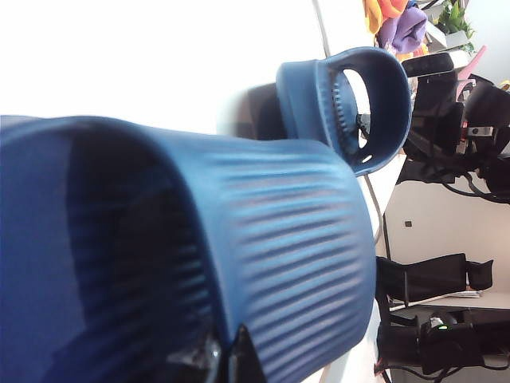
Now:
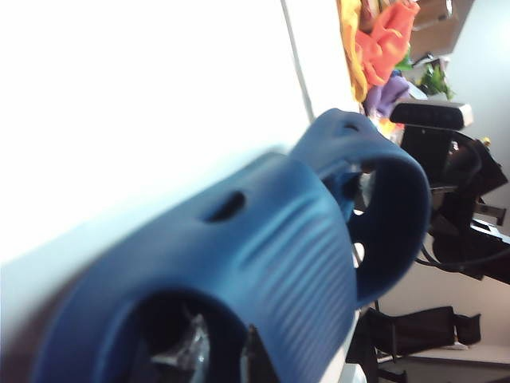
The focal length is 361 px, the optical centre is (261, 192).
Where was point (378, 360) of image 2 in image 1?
[390, 308]
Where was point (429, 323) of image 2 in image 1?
[442, 271]
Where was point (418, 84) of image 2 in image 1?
[436, 23]
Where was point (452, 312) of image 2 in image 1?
[464, 259]
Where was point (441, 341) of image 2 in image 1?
[453, 289]
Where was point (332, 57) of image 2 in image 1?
out of view
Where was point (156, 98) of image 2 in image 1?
out of view
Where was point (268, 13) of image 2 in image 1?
out of view
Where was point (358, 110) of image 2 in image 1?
[373, 44]
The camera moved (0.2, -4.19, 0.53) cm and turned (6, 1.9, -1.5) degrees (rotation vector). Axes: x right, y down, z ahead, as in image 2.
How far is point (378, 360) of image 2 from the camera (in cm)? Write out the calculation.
In image 1: (390, 308)
Lens distortion: small
With the camera's turn undone = (390, 308) rotated by (-6, -1.9, 1.5) degrees = (378, 353)
Shift in y = 353 - 360 = -7 px, too small to triangulate
Estimated depth: about 213.0 cm
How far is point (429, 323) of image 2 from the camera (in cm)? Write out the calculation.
In image 1: (442, 271)
Lens distortion: small
With the camera's turn undone = (442, 271) rotated by (-6, -1.9, 1.5) degrees = (430, 315)
Shift in y = 315 - 323 = -8 px, too small to triangulate
Estimated depth: about 199.8 cm
